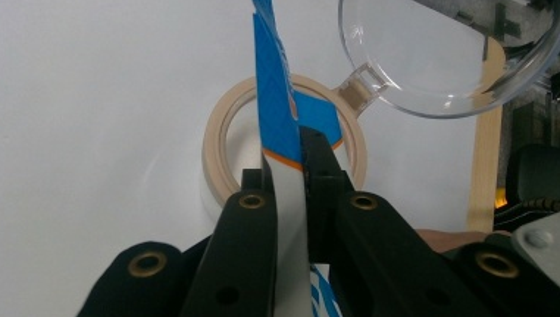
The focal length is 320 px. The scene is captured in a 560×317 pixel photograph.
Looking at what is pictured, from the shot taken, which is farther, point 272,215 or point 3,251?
point 3,251

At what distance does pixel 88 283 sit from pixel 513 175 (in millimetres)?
432

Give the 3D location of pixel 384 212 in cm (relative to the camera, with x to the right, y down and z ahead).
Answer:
(2.4, 1.3, 7.5)

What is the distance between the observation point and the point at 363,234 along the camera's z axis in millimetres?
67

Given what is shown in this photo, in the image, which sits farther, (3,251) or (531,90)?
(531,90)

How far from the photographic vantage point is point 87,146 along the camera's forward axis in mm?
216

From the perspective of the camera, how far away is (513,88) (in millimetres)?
116

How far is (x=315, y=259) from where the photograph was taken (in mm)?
86

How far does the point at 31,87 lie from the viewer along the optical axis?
0.22 meters

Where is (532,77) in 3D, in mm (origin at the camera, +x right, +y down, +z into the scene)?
(84, -27, 108)

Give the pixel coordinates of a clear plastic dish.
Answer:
(456, 52)

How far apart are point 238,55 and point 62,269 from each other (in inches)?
7.85

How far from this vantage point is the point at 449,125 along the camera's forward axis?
0.30 m

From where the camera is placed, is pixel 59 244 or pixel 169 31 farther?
pixel 169 31

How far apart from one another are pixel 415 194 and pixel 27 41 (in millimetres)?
322

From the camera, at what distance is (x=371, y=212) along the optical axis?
0.07 meters

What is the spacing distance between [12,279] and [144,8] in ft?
0.70

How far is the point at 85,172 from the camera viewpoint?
0.692ft
